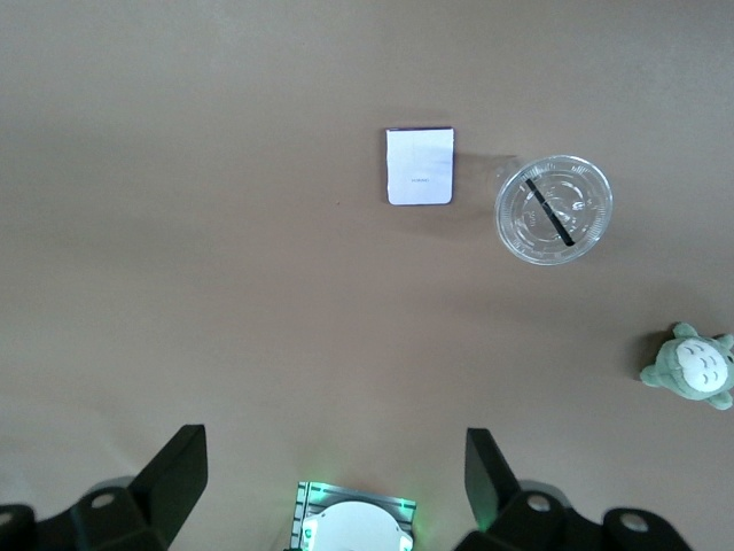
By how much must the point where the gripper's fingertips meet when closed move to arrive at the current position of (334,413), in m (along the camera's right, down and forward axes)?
(-0.043, 0.146, 0.505)

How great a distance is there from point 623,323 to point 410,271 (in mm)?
287

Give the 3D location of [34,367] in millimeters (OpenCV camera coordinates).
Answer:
(-519, 140, 681)

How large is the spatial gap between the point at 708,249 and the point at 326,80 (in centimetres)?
49.3

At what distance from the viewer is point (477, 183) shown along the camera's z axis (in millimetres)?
522

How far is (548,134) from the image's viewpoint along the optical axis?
1.623 ft

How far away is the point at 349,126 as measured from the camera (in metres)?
0.508

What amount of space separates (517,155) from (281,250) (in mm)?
309

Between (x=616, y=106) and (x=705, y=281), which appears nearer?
(x=616, y=106)

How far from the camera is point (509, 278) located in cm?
56.3

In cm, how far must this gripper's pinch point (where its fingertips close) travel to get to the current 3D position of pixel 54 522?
8.7

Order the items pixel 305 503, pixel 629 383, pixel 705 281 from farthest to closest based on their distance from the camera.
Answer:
pixel 305 503 → pixel 629 383 → pixel 705 281

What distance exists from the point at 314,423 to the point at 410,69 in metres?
0.507

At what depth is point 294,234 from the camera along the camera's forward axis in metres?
0.564

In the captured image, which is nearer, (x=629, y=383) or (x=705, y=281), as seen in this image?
(x=705, y=281)

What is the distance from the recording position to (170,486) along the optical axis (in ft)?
0.400

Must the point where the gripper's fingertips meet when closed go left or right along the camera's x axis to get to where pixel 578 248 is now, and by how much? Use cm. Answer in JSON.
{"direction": "right", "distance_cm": 19.6}

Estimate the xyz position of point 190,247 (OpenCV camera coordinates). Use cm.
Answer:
(-23.5, -3.9, 58.2)

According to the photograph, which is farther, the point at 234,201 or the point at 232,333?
the point at 232,333

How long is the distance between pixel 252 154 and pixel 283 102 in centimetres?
7.1

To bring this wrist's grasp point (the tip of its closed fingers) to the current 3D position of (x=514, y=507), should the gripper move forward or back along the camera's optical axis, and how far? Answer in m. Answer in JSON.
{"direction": "back", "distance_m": 0.061}

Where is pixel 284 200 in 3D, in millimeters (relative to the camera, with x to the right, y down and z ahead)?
(-105, -95, 547)

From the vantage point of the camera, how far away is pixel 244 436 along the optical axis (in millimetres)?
702

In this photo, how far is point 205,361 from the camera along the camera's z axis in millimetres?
651

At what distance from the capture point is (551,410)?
0.635 metres

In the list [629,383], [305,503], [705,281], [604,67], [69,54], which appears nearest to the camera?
[604,67]

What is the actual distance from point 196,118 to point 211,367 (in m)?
0.349
